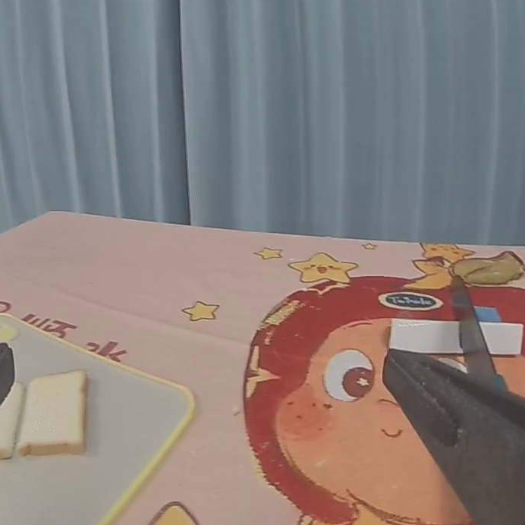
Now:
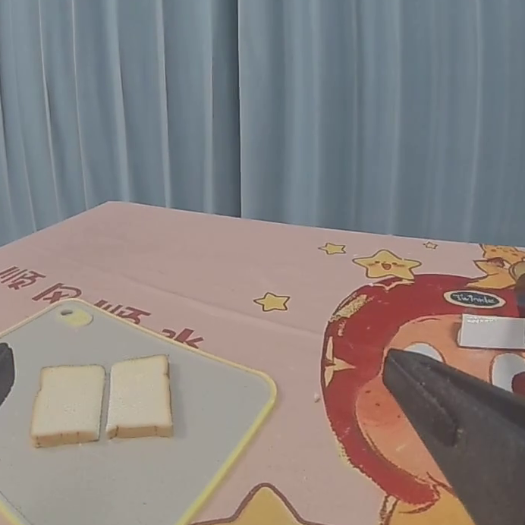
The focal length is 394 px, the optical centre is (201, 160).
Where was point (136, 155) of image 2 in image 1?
[85, 163]
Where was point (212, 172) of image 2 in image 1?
[160, 179]
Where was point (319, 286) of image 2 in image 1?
[250, 293]
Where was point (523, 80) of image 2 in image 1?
[467, 78]
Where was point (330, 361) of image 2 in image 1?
[254, 372]
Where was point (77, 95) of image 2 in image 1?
[24, 104]
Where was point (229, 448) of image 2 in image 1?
[141, 465]
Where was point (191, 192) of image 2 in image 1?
[141, 200]
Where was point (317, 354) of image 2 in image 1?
[241, 365]
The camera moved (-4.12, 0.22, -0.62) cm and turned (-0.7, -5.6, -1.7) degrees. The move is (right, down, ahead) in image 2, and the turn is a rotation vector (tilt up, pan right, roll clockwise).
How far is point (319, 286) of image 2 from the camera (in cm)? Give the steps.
Same point in image 1: (250, 293)
Lens distortion: too large to triangulate
Estimated depth ~ 42.6 cm
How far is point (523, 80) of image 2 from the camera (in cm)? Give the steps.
Same point in image 1: (467, 78)
Lens distortion: too large to triangulate
Estimated depth ~ 76.1 cm
